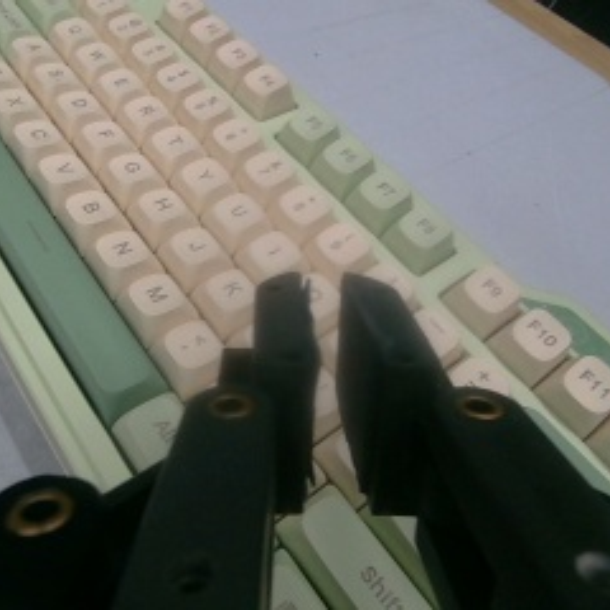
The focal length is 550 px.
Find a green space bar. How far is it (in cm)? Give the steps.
Position in the image: (113, 372)
Opposite edges: (17, 281), (71, 247)
Size in the image = sqrt((71 - 17)^2 + (281 - 247)^2) = 64 px
Physical size ≈ 1.7 cm
Distance from the camera = focal length * physical size / size in the image = 550 * 1.7 / 64 = 14.6 cm
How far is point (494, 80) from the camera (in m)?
0.320
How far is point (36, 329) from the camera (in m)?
0.148
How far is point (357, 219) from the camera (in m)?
0.185
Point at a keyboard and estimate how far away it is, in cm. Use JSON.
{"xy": [135, 176], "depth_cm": 17.6}
